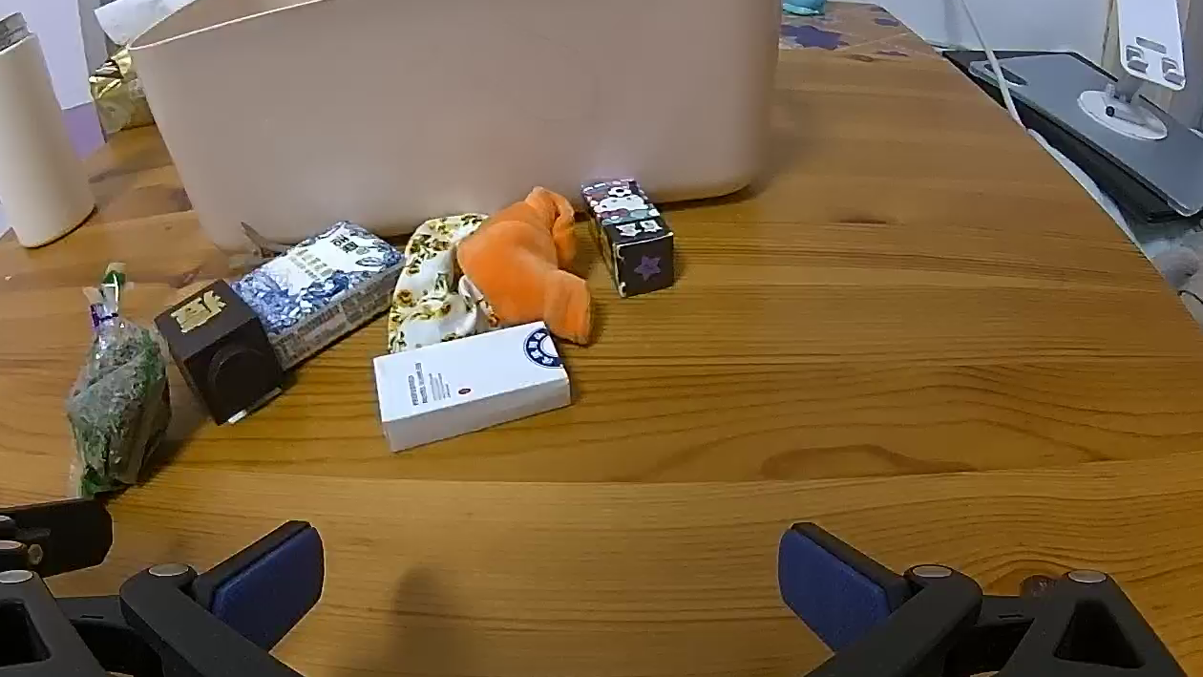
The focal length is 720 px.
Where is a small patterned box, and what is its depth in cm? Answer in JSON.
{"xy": [630, 236], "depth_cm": 25.5}
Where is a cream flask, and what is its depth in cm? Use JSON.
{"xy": [22, 134], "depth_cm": 33.3}
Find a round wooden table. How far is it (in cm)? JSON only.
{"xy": [900, 363], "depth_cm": 22.6}
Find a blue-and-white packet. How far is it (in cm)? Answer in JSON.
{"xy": [323, 282], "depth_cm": 25.5}
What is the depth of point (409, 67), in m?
0.249
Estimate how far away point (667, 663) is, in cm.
15.6
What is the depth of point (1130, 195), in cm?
42.3
